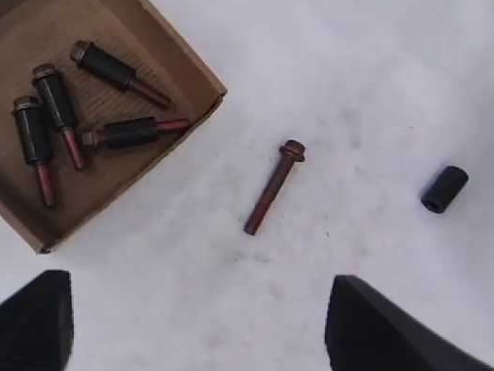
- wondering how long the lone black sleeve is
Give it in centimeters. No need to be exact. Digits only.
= 4
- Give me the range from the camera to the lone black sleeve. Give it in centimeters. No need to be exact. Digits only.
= 34
